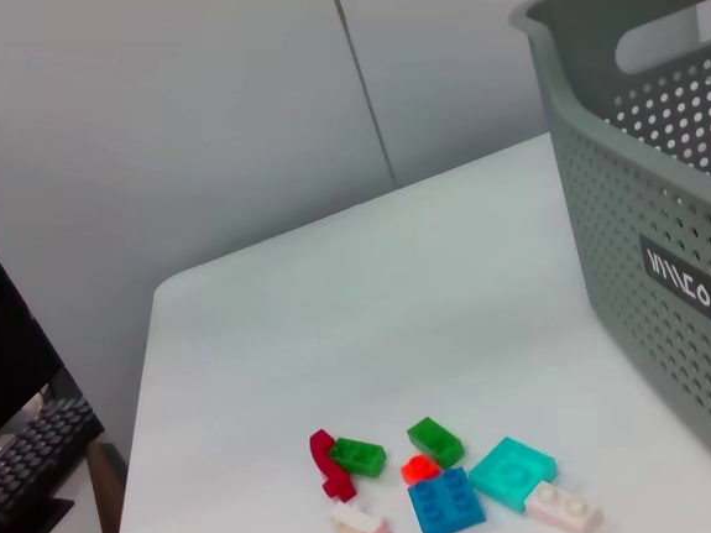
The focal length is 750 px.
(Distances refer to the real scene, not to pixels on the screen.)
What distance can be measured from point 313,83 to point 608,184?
1.369ft

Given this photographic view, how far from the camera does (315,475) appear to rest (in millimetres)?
437

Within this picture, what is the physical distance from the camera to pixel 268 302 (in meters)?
0.641

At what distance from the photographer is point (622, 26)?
1.455 feet

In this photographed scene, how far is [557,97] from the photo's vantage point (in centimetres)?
36.0

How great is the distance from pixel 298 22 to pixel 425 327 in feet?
1.054

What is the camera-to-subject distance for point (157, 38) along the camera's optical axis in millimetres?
672

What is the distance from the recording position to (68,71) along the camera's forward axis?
673mm

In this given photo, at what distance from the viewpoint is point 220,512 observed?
43.7 cm

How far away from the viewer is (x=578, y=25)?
43.5cm

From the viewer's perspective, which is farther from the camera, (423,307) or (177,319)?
(177,319)

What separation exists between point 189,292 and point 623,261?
446 millimetres

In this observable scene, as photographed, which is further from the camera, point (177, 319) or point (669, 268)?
point (177, 319)

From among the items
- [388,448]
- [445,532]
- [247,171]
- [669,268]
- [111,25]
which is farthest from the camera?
[247,171]

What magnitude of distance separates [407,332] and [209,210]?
30.6cm

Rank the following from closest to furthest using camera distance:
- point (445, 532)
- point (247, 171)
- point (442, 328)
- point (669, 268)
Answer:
point (669, 268)
point (445, 532)
point (442, 328)
point (247, 171)

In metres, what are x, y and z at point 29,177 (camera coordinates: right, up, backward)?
(-0.305, 0.083, -0.712)

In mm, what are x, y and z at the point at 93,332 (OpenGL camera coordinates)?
(-276, -69, -798)

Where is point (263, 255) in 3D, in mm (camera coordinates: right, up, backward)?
(-89, 11, -729)

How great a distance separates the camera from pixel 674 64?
46.3cm

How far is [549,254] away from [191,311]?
1.044ft

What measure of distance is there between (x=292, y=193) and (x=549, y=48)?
43.1 centimetres

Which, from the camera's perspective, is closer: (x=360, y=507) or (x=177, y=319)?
(x=360, y=507)
